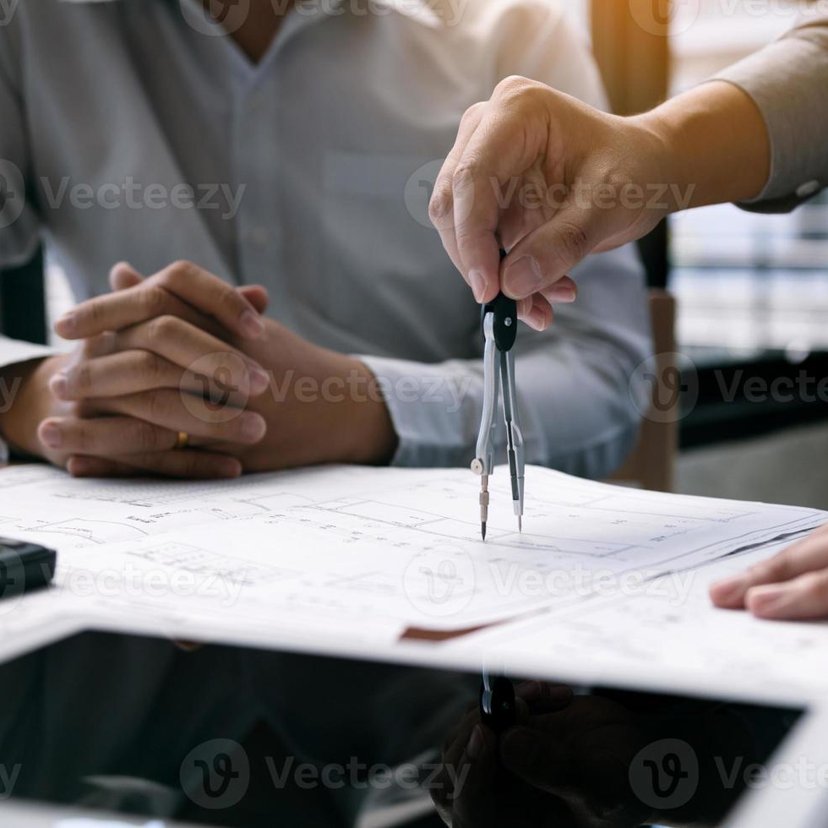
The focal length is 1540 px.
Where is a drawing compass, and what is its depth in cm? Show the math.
Position in the image: (499, 386)
Edge pixels: (484, 537), (504, 252)
Apparent size = sqrt((504 - 484)**2 + (537 - 252)**2) = 286 px
Real size ~ 13.5 cm
Distance = focal length * real size / apparent size = 1540 * 13.5 / 286 = 72.7 cm
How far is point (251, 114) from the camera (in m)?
1.057
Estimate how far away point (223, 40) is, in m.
1.051
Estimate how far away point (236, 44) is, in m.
1.081
